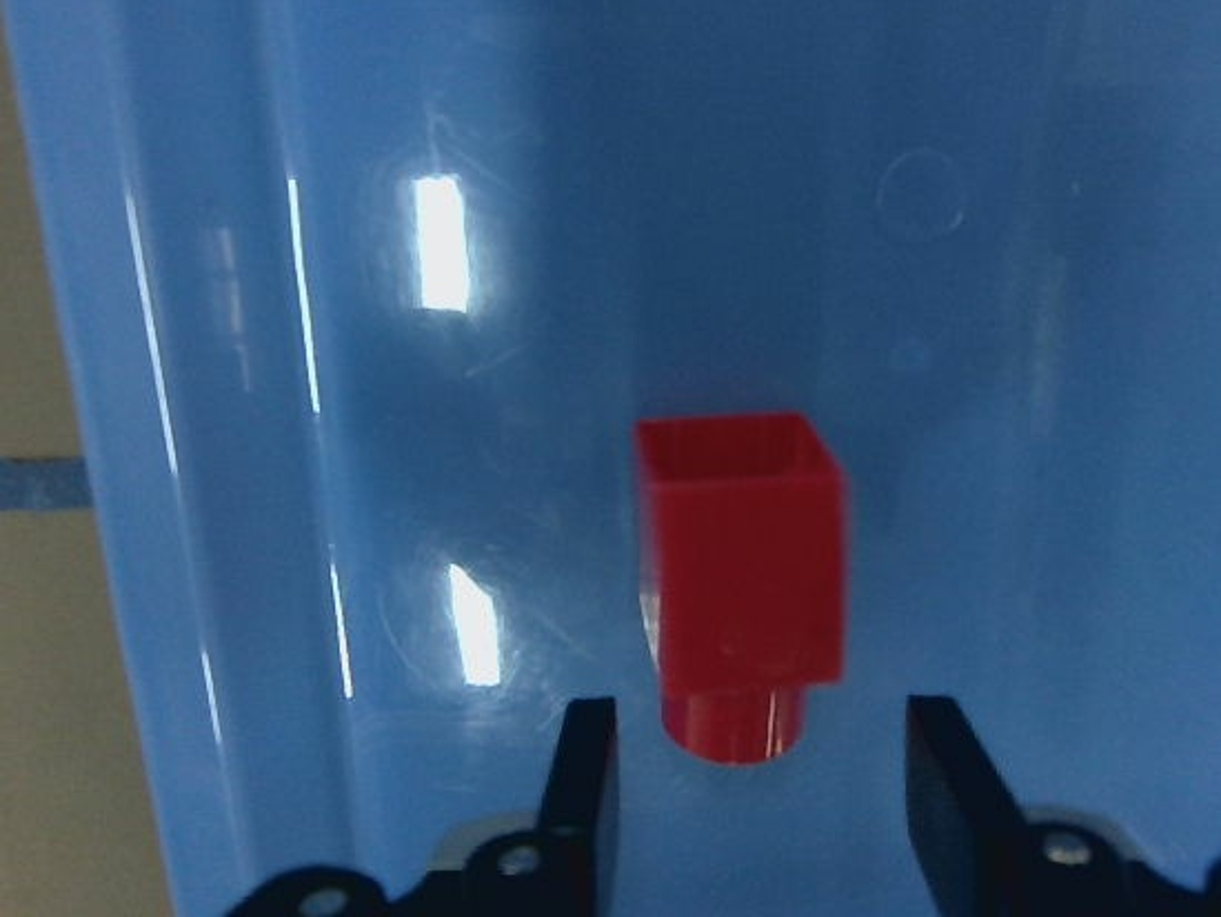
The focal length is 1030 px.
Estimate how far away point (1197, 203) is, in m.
0.185
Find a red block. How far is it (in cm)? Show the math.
Pixel: (735, 585)
Edge pixels: (739, 413), (757, 762)
Span in pixels = sqrt((757 - 739)**2 + (762 - 413)**2) = 349 px
Real span ~ 5.9 cm
Distance from the camera = focal length * real span / span in pixels = 1030 * 5.9 / 349 = 17.4 cm
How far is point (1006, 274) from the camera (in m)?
0.185
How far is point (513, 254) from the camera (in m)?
0.172
